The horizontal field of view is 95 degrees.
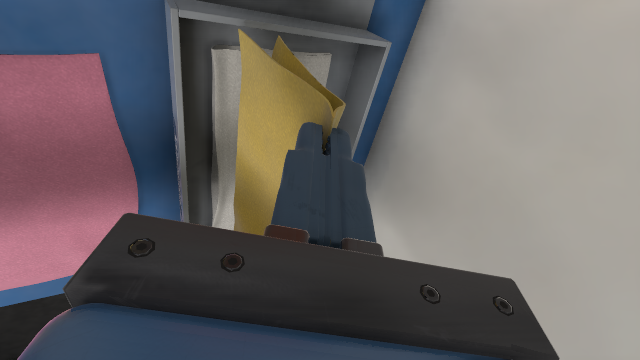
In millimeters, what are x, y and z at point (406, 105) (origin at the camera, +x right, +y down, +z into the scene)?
(108, -93, 368)

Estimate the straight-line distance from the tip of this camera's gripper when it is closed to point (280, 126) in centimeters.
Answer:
5.3

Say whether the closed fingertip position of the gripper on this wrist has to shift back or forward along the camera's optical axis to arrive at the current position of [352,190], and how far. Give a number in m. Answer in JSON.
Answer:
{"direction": "back", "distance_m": 0.047}

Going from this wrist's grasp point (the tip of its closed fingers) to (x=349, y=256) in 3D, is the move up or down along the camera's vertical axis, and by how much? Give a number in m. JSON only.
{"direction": "down", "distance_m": 0.034}

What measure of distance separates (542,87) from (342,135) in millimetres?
205

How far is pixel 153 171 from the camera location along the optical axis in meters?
0.308

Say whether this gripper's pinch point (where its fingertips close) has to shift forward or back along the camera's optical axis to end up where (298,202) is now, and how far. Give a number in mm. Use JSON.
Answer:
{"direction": "back", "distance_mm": 59}

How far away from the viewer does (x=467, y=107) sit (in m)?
0.297

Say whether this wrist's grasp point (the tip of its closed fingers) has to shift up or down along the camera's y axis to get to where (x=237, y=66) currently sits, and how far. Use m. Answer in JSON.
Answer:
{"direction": "up", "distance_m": 0.089}

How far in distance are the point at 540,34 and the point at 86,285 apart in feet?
1.037

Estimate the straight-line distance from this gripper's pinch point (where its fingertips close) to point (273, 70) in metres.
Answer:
0.064

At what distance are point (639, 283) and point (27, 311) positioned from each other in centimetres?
195.4

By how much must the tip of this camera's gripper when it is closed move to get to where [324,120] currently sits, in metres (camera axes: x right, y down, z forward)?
(0.002, -0.014, -0.005)

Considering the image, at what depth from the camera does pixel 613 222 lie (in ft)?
0.687

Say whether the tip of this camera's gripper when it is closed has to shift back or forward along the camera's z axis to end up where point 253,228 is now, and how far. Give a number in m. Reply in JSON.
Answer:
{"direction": "forward", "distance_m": 0.125}

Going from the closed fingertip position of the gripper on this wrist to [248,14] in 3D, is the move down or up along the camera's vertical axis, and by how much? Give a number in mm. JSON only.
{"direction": "up", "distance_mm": 115}

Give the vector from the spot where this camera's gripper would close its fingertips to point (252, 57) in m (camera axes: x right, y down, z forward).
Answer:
(-0.046, -0.068, 0.049)

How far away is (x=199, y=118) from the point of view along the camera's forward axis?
0.290m

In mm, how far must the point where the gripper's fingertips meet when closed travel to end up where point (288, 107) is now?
43

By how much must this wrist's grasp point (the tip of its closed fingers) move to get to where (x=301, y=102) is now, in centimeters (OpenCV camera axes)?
(-1.0, -2.8, 1.2)
